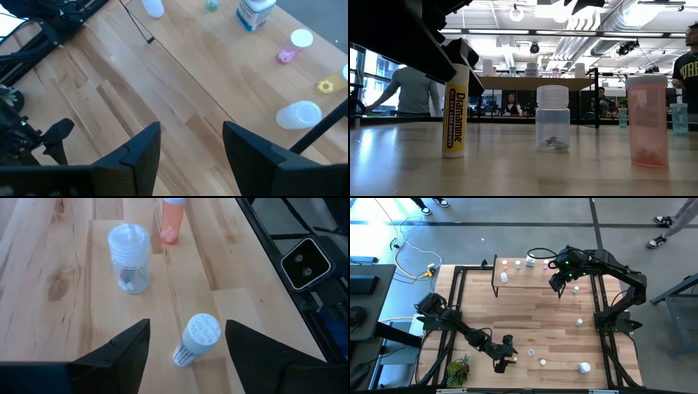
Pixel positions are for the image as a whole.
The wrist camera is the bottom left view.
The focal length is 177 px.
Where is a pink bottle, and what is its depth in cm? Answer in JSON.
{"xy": [171, 219], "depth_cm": 19.2}
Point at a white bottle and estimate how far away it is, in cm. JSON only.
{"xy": [197, 340], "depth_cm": 9.0}
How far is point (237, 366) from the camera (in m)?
0.091
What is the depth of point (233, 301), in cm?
19.1
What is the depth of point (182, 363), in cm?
13.9
